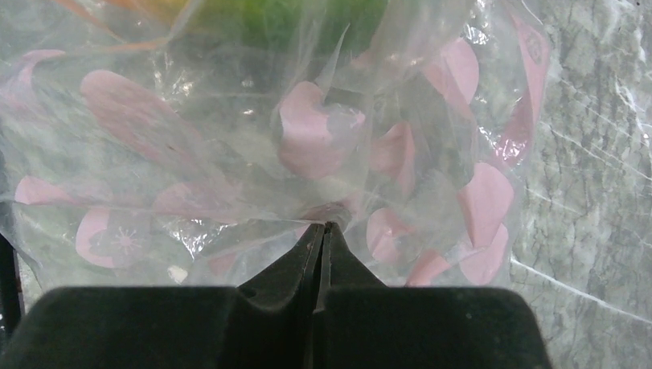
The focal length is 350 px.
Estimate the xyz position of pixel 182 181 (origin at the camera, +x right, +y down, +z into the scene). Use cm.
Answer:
(-7.0, -0.2, 17.4)

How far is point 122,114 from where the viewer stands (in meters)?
0.161

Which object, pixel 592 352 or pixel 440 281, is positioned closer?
pixel 440 281

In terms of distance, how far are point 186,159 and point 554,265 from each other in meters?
0.218

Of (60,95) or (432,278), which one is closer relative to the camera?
(60,95)

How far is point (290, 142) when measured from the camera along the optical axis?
0.579ft

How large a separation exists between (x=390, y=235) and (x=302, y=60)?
0.341ft

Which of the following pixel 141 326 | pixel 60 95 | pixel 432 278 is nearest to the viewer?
pixel 141 326

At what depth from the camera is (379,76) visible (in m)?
0.179

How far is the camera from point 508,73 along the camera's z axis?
0.577ft

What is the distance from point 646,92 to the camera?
0.611 ft

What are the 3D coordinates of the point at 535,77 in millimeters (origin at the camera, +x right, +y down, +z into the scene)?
(109, -56, 176)

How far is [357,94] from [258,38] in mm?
55

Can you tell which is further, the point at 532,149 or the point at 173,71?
the point at 532,149

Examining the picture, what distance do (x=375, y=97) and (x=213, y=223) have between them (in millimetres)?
106

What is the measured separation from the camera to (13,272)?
6.76 inches

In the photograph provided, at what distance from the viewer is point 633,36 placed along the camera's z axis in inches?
7.01

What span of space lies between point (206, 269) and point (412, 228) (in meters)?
0.114

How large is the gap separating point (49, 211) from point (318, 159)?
0.131m

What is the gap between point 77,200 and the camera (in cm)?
16.9

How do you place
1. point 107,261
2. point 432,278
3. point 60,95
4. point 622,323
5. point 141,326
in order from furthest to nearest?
1. point 622,323
2. point 432,278
3. point 107,261
4. point 60,95
5. point 141,326

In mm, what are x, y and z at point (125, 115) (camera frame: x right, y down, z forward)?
(-91, -32, 162)

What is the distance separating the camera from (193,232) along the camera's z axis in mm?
180
